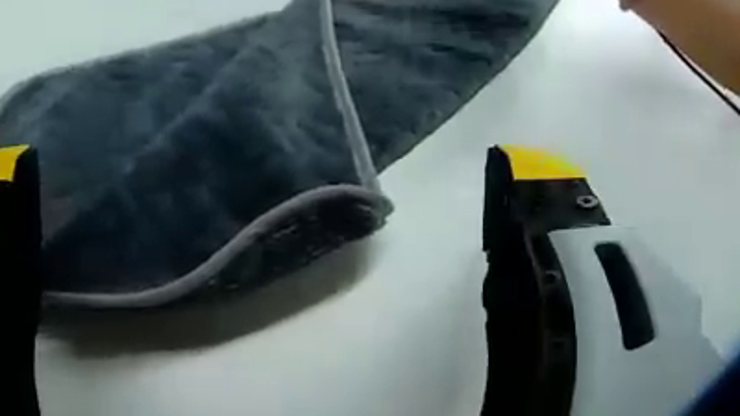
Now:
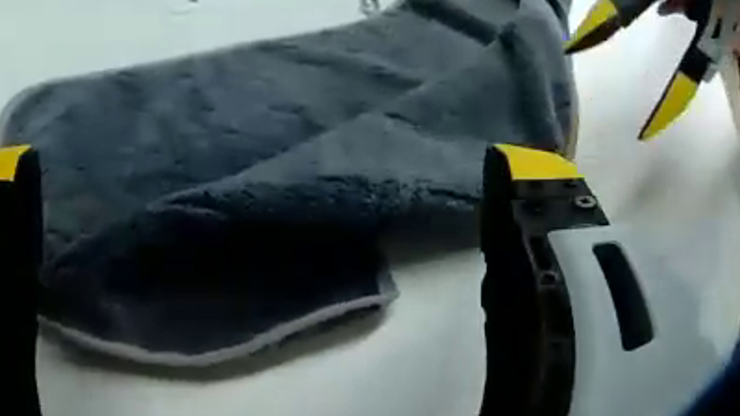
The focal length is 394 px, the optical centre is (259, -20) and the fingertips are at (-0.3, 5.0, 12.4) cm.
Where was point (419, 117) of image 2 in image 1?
[411, 89]
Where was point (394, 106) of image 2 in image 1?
[387, 79]
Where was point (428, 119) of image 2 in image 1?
[420, 90]
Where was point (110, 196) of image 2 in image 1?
[104, 189]
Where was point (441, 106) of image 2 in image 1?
[434, 77]
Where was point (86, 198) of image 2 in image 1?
[80, 193]
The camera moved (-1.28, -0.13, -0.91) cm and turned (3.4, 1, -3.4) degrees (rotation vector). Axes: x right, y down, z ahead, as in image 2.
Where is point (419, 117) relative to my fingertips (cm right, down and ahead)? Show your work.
Same point in image 1: (411, 89)
Lens distortion: too large to triangulate
Depth by eye ≈ 22.0 cm
Right of the camera ≈ 9.9 cm
Down from the camera ≈ 8.5 cm
Offset = (right, down, depth) - fingertips = (9.9, 8.5, 22.0) - (-0.3, 5.0, 12.4) = (10.2, 3.5, 9.6) cm
Between the fingers? no
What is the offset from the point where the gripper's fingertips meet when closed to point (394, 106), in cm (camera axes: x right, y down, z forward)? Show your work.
Same point in image 1: (387, 79)
Lens distortion: too large to triangulate
Depth by eye ≈ 22.7 cm
Right of the camera ≈ 8.5 cm
Down from the camera ≈ 7.9 cm
Offset = (right, down, depth) - fingertips = (8.5, 7.9, 22.7) - (-0.3, 5.0, 12.4) = (8.8, 2.9, 10.3) cm
Between the fingers? no
